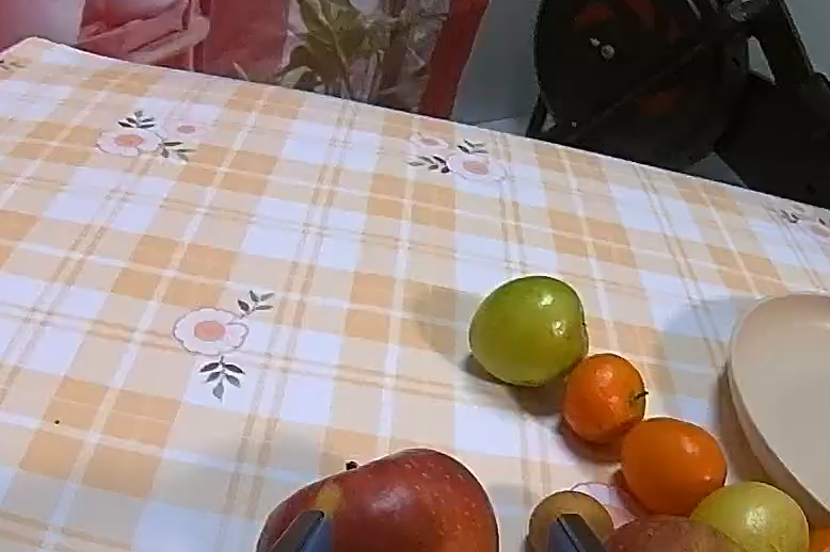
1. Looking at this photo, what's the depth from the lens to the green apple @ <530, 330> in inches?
12.2
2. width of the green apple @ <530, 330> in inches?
1.9
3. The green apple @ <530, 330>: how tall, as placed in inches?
1.7
